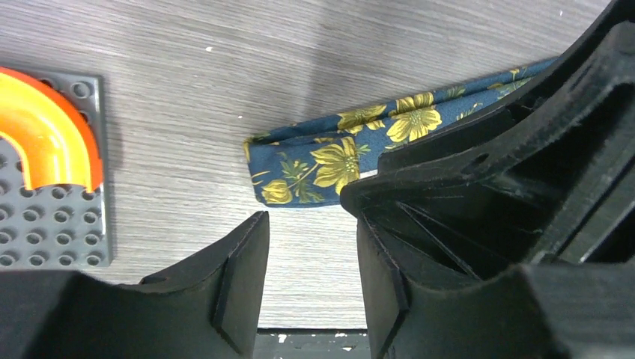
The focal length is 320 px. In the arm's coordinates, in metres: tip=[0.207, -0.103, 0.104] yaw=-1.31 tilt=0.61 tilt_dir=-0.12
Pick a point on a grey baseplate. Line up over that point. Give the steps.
Grey baseplate: pixel (54, 217)
Spot straight below the gripper: (292, 185)
Error right in the image ≈ -0.145 m
Error up in the image ≈ -0.020 m
Image right, in the arm's axes = (cos(yaw), sin(yaw)) = (cos(-1.31), sin(-1.31)) = (0.258, -0.966)
Image up, in the arm's axes = (-sin(yaw), cos(yaw)) = (0.966, 0.258)
Move = error right * image right + error up * image up = -0.145 * (0.258, -0.966) + (-0.020) * (0.966, 0.258) = (-0.057, 0.135) m
Target = tip + move = (0.207, -0.103) + (-0.057, 0.135) = (0.150, 0.032) m
Distance to move = sqrt((-0.057)^2 + 0.135^2) = 0.147 m
Already lined up (within 0.02 m)? 0.147 >= 0.02, so no
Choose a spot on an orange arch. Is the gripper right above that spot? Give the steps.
Orange arch: pixel (45, 129)
Spot straight below the gripper: (292, 185)
Error right in the image ≈ -0.131 m
Error up in the image ≈ 0.037 m
Image right, in the arm's axes = (cos(yaw), sin(yaw)) = (cos(-1.31), sin(-1.31)) = (0.258, -0.966)
Image up, in the arm's axes = (-sin(yaw), cos(yaw)) = (0.966, 0.258)
Move = error right * image right + error up * image up = -0.131 * (0.258, -0.966) + 0.037 * (0.966, 0.258) = (0.002, 0.136) m
Target = tip + move = (0.207, -0.103) + (0.002, 0.136) = (0.209, 0.033) m
Distance to move = sqrt(0.002^2 + 0.136^2) = 0.136 m
Lined up (within 0.02 m)? 0.136 >= 0.02, so no
